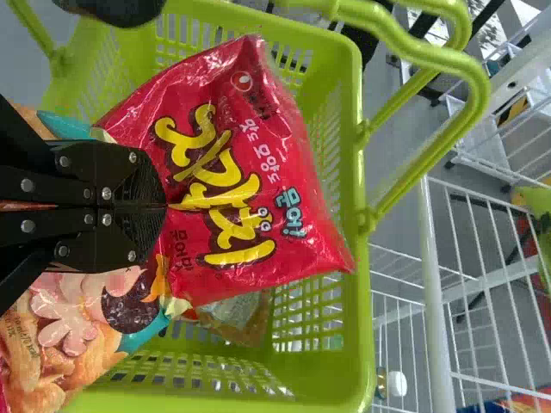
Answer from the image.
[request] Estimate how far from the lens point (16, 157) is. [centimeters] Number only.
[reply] 9.8
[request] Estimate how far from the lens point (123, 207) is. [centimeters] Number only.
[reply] 14.3
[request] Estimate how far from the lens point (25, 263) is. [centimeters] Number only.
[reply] 9.9
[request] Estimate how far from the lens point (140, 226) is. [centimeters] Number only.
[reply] 15.5
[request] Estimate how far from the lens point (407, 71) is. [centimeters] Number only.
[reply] 219.9
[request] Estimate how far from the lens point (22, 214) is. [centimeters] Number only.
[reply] 9.4
